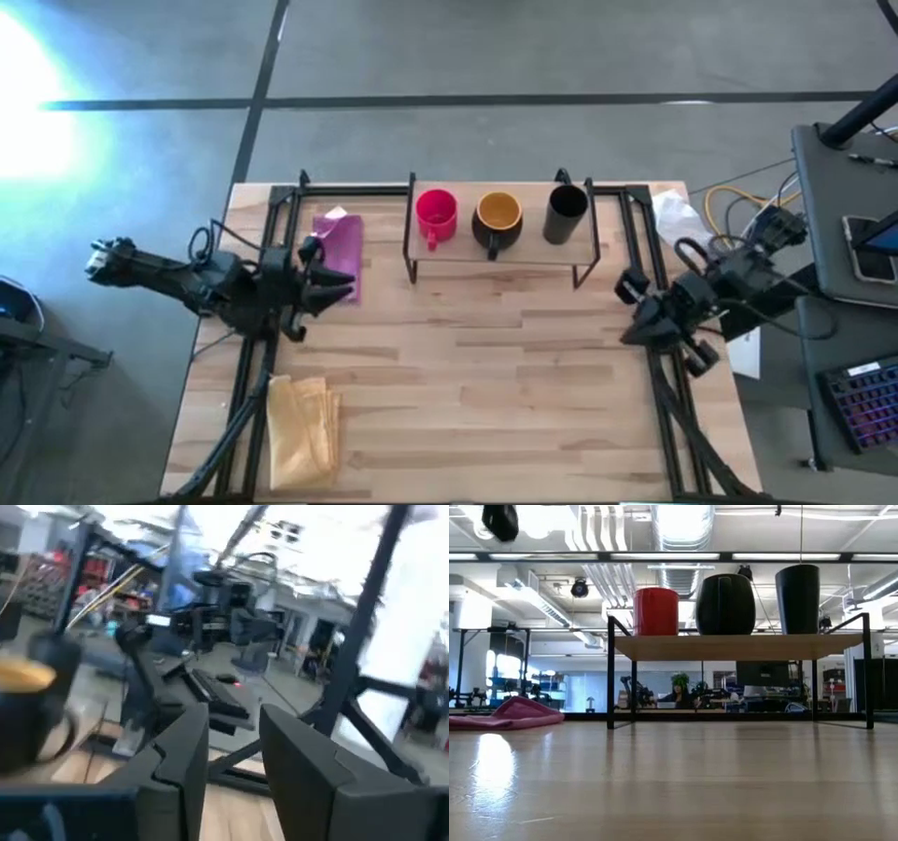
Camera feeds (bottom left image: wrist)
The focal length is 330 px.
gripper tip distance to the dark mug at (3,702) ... 30.3 cm
